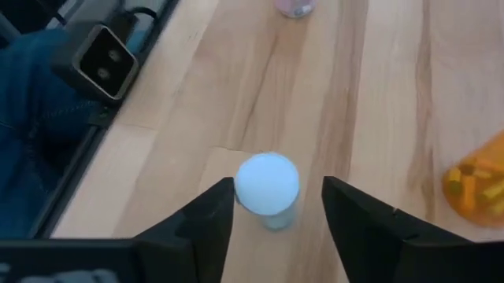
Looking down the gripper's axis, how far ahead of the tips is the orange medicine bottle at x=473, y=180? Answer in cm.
2.5 centimetres
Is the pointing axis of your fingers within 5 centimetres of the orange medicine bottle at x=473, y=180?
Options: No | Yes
No
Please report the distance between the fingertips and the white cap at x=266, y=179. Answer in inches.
0.4 inches
